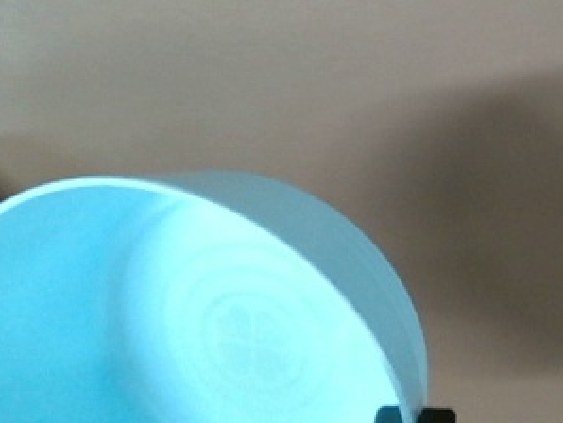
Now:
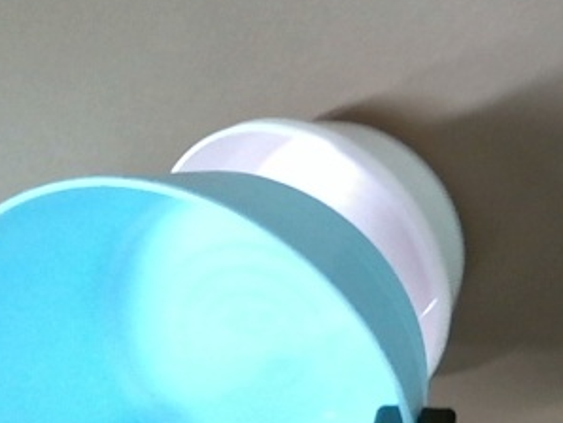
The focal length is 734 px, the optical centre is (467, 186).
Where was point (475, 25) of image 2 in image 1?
[12, 116]
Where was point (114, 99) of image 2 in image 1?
out of view
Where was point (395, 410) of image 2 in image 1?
on the gripper
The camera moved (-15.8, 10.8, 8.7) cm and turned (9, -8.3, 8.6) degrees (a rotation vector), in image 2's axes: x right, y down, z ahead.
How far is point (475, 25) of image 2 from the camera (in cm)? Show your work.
Same point in image 1: (12, 116)
Lens distortion: small
Corrected for the turn = (12, 116) rotated by (-9, 8.3, -8.6) degrees = (150, 289)
Shift in x = 150 - 475 = -325 px
Pixels from centre = 150 - 467 = -317 px
Depth = (focal length * move right - pixels from centre * move ahead) / shift = (734 * (-15.8) - (-317) * 8.7) / (-325) = (-11597.2 - (-2757.9)) / (-325) = -8839.3 / (-325) = 27.2 cm
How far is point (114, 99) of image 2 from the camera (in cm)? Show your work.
Same point in image 1: out of view, so can't triangulate
Depth by eye ~ 33.3 cm
